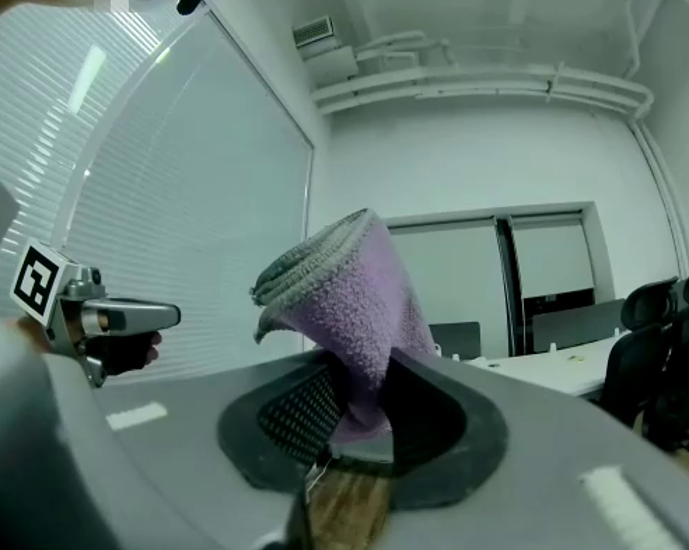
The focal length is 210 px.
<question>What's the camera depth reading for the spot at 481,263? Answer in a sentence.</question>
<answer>The camera's distance to the spot at 481,263 comes out to 144cm.</answer>
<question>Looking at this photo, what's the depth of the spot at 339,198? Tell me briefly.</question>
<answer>The spot at 339,198 is at a depth of 177cm.</answer>
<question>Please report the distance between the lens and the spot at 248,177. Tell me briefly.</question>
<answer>From the lens, the spot at 248,177 is about 101cm away.</answer>
